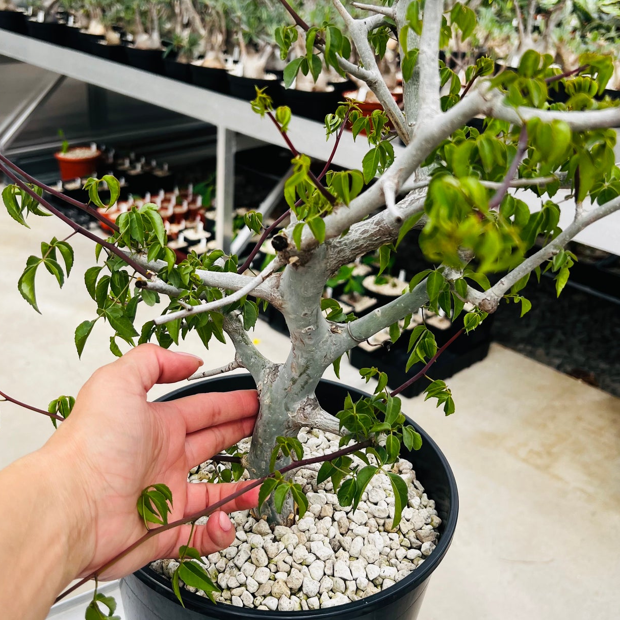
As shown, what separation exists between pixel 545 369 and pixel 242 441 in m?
1.44

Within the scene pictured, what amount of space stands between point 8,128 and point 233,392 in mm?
3085

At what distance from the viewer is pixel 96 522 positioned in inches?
30.8

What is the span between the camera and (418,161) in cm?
53

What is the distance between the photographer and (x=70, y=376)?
2.04m

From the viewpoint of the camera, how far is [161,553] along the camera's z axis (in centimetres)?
86

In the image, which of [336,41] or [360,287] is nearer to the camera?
[336,41]

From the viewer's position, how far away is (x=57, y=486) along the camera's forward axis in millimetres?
723

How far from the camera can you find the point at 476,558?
1567 mm

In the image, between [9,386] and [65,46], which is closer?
[9,386]

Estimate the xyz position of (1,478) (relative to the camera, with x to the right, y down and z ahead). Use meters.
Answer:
(-0.31, 0.17, 0.67)

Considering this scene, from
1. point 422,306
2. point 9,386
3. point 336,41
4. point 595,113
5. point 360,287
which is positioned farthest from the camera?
point 360,287

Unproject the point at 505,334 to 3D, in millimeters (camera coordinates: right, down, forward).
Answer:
(727, 90, 2523)

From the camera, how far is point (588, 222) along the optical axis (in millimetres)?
659

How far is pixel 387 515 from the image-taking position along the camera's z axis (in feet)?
3.50

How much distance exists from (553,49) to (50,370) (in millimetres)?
2039

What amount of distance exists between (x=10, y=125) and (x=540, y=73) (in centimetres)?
365

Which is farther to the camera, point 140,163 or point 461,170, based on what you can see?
point 140,163

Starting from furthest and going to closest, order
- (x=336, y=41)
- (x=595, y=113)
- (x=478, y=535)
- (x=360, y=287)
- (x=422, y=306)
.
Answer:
(x=360, y=287)
(x=478, y=535)
(x=422, y=306)
(x=336, y=41)
(x=595, y=113)

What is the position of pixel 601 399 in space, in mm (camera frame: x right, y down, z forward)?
(937, 288, 2177)

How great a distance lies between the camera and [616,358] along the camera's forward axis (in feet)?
7.96

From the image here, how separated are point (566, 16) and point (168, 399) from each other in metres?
2.75

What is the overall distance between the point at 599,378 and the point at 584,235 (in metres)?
0.82
